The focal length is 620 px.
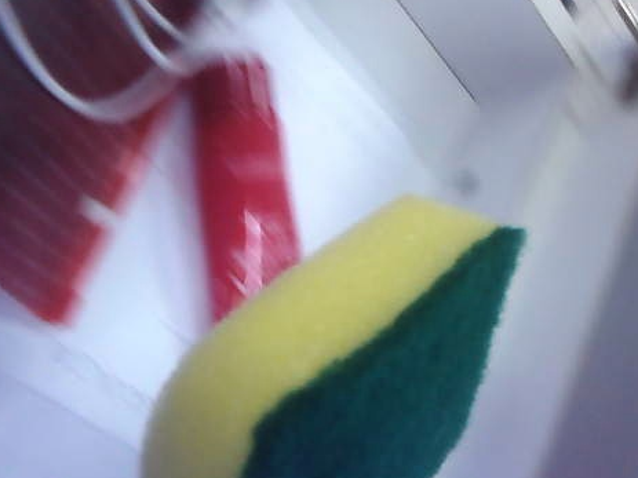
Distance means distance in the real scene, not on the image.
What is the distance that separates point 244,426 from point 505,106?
0.991ft

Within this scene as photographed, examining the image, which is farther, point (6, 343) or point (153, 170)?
point (153, 170)

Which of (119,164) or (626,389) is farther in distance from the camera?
(119,164)

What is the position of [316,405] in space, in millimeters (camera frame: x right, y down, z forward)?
(0, 23, 87)

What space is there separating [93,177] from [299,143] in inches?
3.94

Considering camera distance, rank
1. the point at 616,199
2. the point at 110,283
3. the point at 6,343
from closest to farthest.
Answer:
the point at 6,343 → the point at 110,283 → the point at 616,199

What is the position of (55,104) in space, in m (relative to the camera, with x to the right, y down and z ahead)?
(-0.085, -0.044, 0.206)

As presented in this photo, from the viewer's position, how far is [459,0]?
315 mm

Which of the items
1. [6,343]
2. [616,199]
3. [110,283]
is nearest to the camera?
[6,343]

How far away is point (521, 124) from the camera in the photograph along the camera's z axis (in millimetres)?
329

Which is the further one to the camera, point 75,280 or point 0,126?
point 75,280

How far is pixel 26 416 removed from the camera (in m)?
0.22

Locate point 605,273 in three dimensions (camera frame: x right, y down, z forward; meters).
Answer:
(0.113, 0.014, 0.247)

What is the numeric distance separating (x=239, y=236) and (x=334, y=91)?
3.92 inches

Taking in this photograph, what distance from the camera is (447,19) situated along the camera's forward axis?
0.33 m

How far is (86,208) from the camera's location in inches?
8.87

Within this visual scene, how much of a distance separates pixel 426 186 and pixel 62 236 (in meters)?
0.19

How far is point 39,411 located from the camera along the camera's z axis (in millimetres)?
219

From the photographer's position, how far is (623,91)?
1.017 ft

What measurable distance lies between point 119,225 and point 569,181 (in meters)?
0.20

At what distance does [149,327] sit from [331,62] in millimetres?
153

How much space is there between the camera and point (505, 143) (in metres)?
0.33

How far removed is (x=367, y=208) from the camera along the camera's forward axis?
0.31 m
